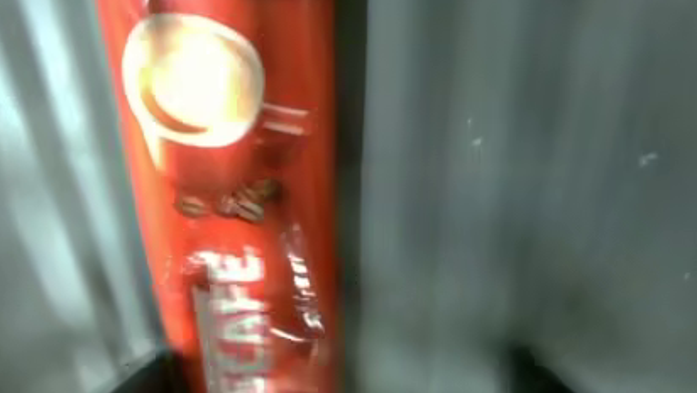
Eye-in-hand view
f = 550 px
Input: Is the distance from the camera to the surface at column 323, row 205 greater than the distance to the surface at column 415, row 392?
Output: no
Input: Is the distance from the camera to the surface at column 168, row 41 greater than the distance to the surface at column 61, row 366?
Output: no
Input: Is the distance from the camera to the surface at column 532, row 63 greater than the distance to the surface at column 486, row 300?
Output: no
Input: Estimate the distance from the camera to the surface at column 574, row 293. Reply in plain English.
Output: The camera is 3.3in from the surface at column 574, row 293.
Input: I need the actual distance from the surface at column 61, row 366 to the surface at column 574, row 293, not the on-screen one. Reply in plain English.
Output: Around 3.7in.
